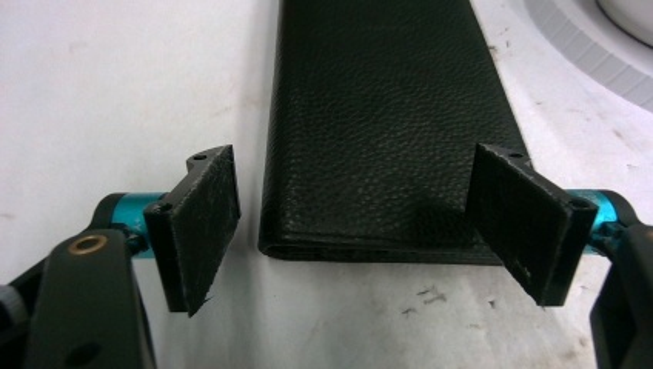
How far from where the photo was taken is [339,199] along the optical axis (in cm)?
10.1

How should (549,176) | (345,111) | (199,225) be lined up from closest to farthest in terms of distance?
(199,225) < (345,111) < (549,176)

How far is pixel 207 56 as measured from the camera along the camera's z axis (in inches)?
5.80

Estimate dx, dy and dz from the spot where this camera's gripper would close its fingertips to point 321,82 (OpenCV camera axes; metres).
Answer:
(-0.011, -0.044, 0.010)

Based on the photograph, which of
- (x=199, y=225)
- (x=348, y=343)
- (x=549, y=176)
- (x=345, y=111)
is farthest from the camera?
(x=549, y=176)

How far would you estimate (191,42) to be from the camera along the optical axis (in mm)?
150

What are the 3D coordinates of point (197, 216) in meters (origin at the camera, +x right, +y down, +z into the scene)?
(-0.028, 0.007, 0.074)

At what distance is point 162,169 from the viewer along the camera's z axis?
0.381 feet

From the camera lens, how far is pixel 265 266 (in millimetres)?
105

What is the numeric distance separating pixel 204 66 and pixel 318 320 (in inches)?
4.46

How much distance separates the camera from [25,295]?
6.1 cm

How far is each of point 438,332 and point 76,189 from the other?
124mm

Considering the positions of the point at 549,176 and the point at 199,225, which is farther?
the point at 549,176

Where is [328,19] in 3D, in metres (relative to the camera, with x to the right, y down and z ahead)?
(0.001, -0.064, 0.130)

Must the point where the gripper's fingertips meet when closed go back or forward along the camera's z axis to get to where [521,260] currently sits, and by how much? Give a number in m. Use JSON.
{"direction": "back", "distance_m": 0.037}

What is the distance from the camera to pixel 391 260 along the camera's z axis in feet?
0.350

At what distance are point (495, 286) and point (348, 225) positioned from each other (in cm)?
5.8

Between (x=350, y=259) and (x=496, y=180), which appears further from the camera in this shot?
(x=350, y=259)

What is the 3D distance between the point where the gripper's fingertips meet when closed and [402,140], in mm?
28

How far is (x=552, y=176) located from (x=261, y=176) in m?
0.123

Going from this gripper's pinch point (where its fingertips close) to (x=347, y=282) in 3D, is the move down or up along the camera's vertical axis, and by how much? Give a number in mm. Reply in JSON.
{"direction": "down", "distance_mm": 25}

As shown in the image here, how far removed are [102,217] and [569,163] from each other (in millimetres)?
177

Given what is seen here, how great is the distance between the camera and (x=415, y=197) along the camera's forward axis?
10.6cm

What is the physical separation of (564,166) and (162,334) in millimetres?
167

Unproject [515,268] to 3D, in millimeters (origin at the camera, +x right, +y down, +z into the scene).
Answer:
(44, 20, 78)

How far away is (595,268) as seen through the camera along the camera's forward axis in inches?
4.70

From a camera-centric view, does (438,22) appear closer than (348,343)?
No
